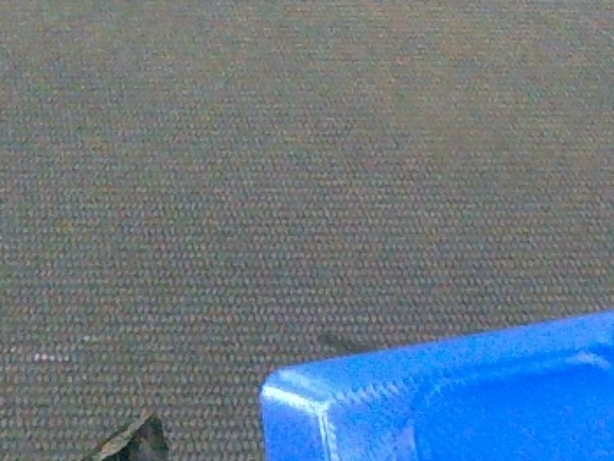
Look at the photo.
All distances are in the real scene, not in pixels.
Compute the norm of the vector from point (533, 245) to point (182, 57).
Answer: Looks like 4.7 inches.
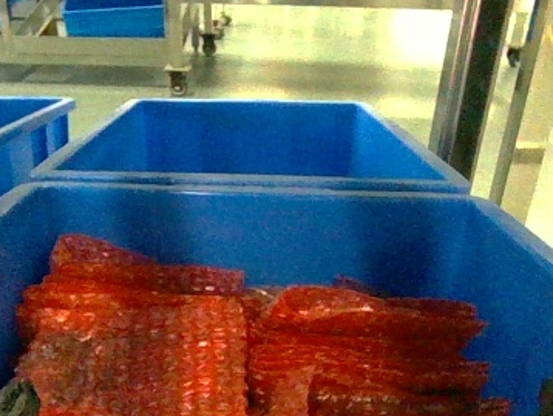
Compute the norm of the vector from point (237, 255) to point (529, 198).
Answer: Looks like 18.0 inches.
